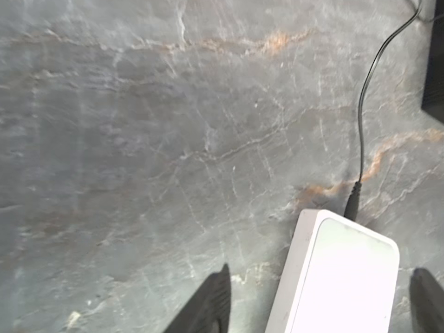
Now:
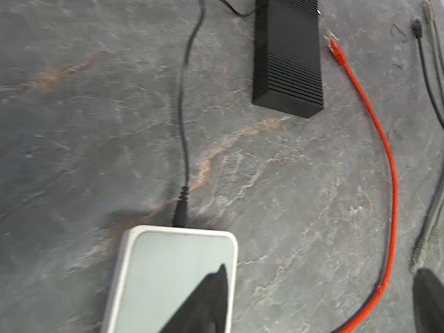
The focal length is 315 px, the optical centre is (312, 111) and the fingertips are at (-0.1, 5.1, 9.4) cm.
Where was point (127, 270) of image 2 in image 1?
[311, 251]
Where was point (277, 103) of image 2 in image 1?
out of view
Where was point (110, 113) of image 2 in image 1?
[314, 85]
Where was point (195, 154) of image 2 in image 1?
[370, 144]
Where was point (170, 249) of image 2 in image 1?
[346, 242]
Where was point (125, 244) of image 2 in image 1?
[312, 225]
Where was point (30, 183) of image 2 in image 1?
[254, 129]
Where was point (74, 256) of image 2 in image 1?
[273, 206]
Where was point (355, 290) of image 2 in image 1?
out of view
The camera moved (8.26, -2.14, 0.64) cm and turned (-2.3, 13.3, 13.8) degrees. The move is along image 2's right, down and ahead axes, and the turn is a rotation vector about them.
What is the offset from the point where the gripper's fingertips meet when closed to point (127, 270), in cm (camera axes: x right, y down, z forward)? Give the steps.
Same point in image 1: (311, 251)
Lens distortion: small
Without the rotation = (311, 251) rotated by (2.3, -13.3, -13.8) degrees = (270, 243)
Shift in x = 270 - 127 = 143 px
Pixels from centre = 270 - 312 = -42 px
Depth = (focal length * move right - pixels from centre * move ahead) / shift = (315 * 8.26 - (-42) * 0.64) / 143 = (2601.9 - (-26.88)) / 143 = 2628.78 / 143 = 18.4 cm
Right of the camera ≈ -10.9 cm
Down from the camera ≈ 8.7 cm
From the fingertips = (right, down, depth) - fingertips = (-10.9, 8.7, 18.4) - (-0.1, 5.1, 9.4) = (-10.8, 3.6, 9.0) cm
Would the fingertips close on that exact spot? no
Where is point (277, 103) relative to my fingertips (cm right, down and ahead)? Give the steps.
Same point in image 1: out of view, so can't triangulate
Estimated depth ≈ 29.5 cm
Right of the camera = (x - centre x) * depth / focal length = (277 - 312) * 29.5 / 315 = -3.3 cm
Down from the camera = (y - centre y) * depth / focal length = (103 - 111) * 29.5 / 315 = -0.7 cm
From the fingertips = (right, down, depth) - fingertips = (-3.3, -0.7, 29.5) - (-0.1, 5.1, 9.4) = (-3.2, -5.8, 20.1) cm
Would the fingertips close on that exact spot? no
